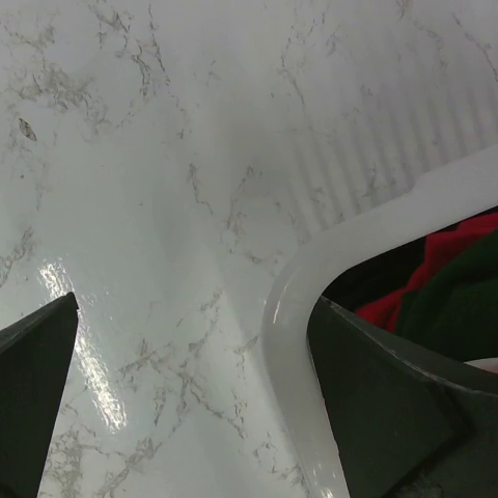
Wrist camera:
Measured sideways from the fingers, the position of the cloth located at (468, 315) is 0.11 metres right.
